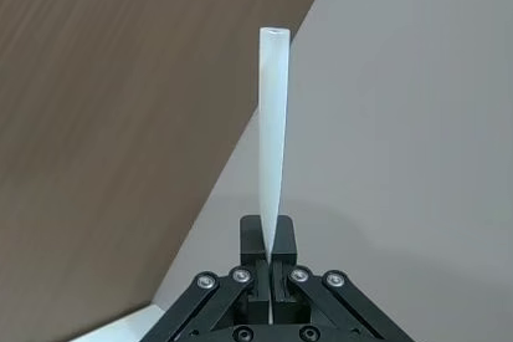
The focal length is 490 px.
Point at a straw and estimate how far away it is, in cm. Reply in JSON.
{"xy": [272, 133], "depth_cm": 15.4}
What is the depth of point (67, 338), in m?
0.553
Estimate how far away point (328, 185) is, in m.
0.687
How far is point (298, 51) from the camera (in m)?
0.704
